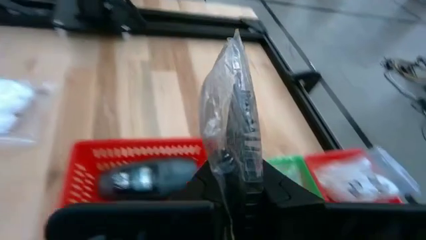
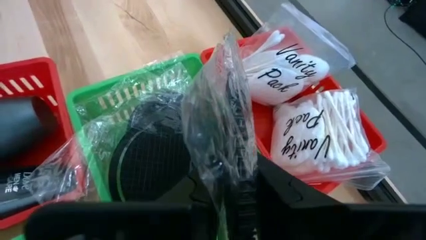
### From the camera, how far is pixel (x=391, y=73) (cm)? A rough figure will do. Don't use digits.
One hundred seventy-one centimetres.

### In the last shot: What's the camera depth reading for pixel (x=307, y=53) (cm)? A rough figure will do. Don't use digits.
Eighteen centimetres.

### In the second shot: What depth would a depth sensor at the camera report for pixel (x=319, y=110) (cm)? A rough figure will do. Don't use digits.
Nineteen centimetres.

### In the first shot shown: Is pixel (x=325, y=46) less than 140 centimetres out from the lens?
Nope.

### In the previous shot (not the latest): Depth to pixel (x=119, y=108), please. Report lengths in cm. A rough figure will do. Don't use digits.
Thirty-two centimetres.

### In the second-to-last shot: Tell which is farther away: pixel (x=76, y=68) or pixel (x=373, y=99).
Pixel (x=373, y=99).

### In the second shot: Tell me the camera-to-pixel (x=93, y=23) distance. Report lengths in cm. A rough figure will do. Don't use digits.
Twenty-six centimetres.

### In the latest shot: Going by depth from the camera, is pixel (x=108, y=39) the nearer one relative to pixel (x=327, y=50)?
Nope.

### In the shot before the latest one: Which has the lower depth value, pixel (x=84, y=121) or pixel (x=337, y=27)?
Pixel (x=84, y=121).

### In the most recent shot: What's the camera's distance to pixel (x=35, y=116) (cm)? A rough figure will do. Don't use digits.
Sixteen centimetres.

